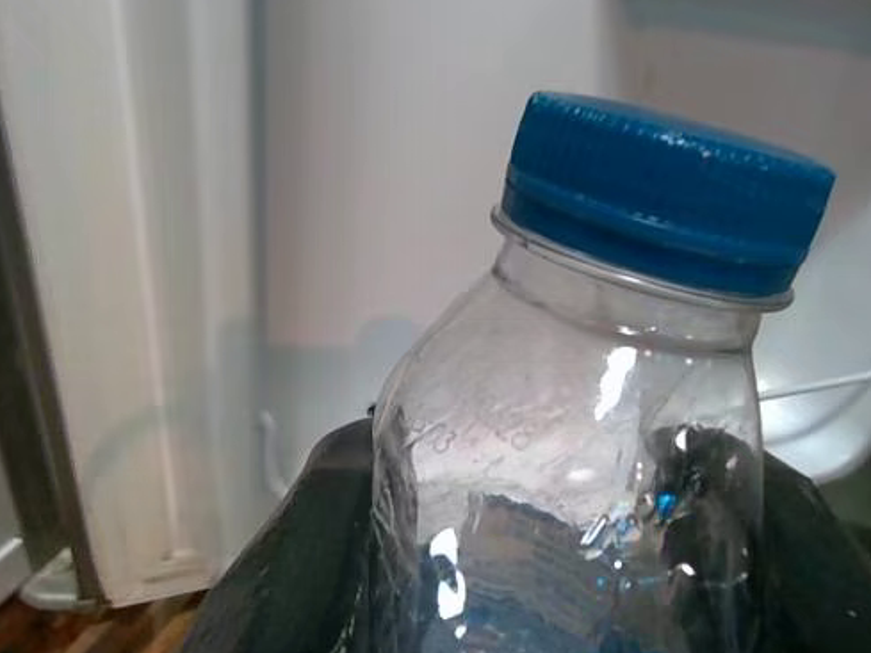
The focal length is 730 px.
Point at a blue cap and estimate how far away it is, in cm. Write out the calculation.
Pixel: (665, 198)
Opposite edges: (512, 155), (811, 238)
Size in pixels = sqrt((811 - 512)**2 + (238 - 155)**2) = 310 px
Actual size ~ 2.9 cm
Distance = focal length * actual size / size in pixels = 730 * 2.9 / 310 = 6.8 cm
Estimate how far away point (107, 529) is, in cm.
24.3
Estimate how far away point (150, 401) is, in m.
0.213
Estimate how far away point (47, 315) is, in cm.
20.3
